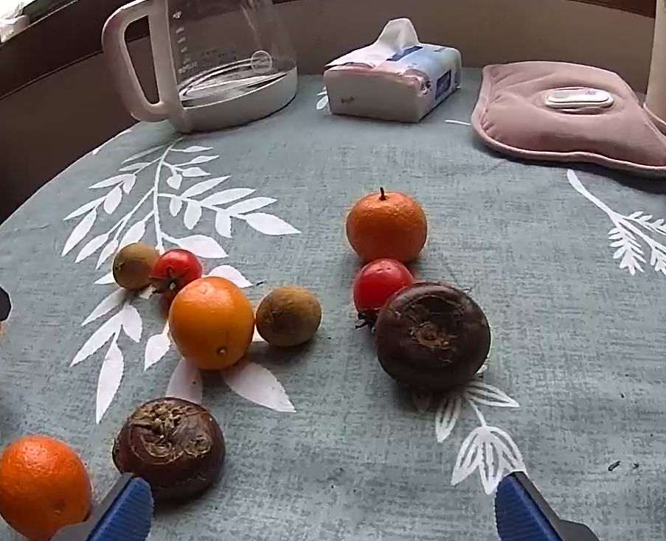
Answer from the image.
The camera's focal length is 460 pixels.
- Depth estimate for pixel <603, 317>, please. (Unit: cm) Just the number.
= 18.0
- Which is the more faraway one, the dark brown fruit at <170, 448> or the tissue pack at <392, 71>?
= tissue pack
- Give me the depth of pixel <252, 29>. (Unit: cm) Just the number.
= 41.7
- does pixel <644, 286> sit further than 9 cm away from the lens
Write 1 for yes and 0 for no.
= 1
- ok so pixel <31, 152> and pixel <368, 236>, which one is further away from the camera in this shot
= pixel <31, 152>
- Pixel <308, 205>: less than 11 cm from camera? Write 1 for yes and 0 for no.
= 0
